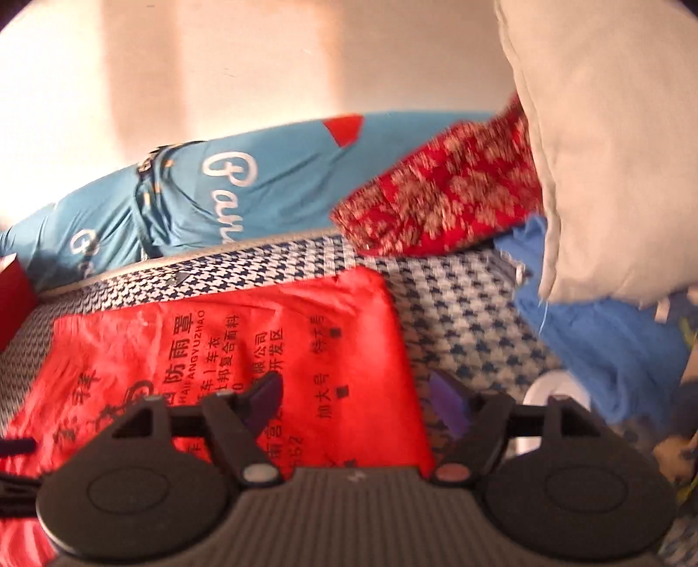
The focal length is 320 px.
How far back from the lens is the spot at pixel x=341, y=180 (mm)? Leave out the unit.
Answer: 447
How much distance separates the camera from the spot at pixel x=556, y=240 (mm)? Leave out the unit.
Answer: 226
Now determine: the spot at pixel x=268, y=40 or the spot at pixel x=118, y=349, which is farther from the camera?
Answer: spot at pixel x=268, y=40
depth from camera for the spot at pixel x=86, y=333
Measure in mm. Leave out the unit.
Answer: 321
